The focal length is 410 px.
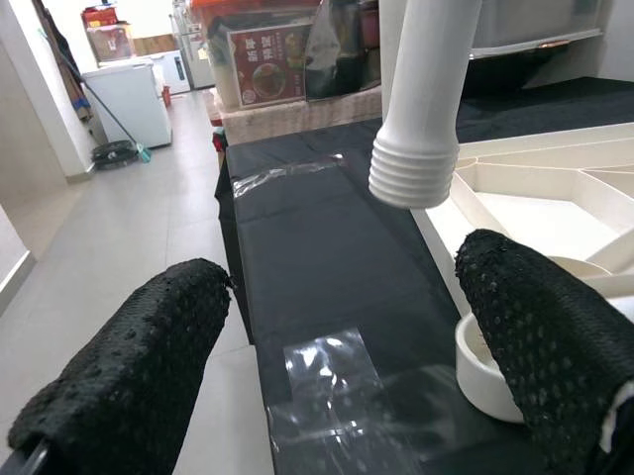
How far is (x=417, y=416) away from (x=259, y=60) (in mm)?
958

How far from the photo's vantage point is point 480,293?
91 millimetres

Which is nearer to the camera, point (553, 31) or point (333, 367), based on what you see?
point (333, 367)

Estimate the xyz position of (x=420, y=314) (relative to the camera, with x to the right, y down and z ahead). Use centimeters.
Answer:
(7.6, 5.8, 30.1)

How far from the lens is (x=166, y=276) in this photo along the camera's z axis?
0.084 metres

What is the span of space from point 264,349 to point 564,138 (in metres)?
0.448

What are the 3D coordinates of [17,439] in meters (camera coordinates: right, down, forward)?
(-0.040, 0.027, 0.053)

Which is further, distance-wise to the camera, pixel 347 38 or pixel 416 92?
pixel 347 38

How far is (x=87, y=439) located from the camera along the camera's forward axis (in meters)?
0.054

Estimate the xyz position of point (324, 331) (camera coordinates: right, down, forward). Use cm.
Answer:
(0.4, 7.0, 29.8)

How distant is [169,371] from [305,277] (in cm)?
29.2

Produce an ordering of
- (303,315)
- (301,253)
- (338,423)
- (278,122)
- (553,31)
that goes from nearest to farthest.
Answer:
(338,423) < (303,315) < (301,253) < (553,31) < (278,122)

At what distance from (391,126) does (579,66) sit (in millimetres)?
903

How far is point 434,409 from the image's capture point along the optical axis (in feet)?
0.756

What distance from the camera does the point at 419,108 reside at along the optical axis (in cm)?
18.9

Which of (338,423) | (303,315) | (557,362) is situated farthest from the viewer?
(303,315)

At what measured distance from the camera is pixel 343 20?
101.1 cm

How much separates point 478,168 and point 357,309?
237 millimetres

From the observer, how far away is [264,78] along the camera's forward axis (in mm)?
1012

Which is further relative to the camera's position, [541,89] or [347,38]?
[347,38]

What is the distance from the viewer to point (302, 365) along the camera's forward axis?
27.1cm

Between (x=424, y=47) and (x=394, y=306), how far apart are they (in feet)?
0.637

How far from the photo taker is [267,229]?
1.473 ft
